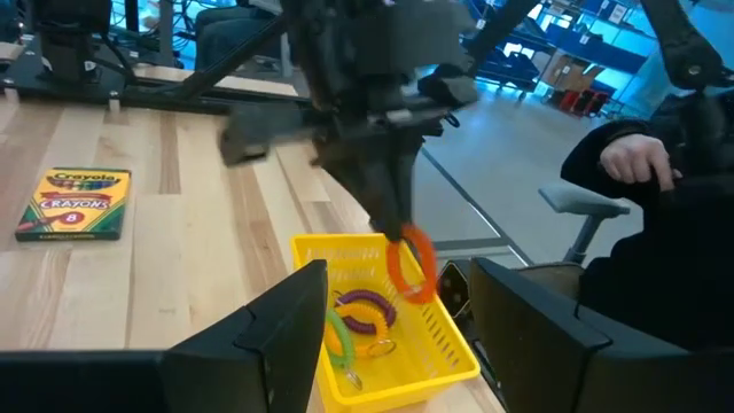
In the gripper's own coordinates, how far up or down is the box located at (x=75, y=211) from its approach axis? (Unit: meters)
Shift 0.061 meters down.
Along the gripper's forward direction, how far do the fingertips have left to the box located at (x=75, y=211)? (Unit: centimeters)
About 21.8 centimeters along the axis.
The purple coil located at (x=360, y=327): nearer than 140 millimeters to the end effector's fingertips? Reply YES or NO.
NO.
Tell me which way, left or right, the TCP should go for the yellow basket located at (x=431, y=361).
The answer is right.
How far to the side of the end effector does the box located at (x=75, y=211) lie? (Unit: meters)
It comes to 0.281 meters left.
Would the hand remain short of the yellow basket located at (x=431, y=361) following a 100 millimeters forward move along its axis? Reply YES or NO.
YES.
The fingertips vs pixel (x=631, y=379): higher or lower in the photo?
The fingertips are higher in the photo.
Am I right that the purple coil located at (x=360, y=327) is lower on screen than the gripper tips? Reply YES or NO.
YES.
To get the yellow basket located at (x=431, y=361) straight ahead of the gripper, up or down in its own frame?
Move the gripper down.
